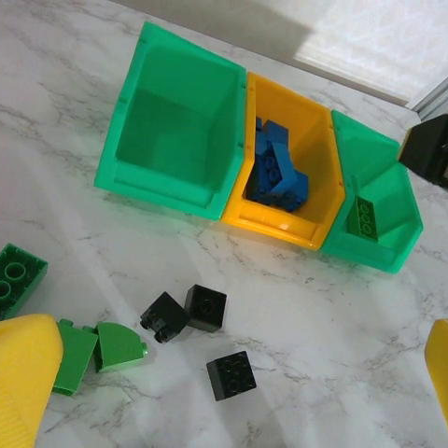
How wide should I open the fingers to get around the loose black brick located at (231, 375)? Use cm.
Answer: 3.5 centimeters.
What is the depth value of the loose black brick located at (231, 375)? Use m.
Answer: 0.300 meters.
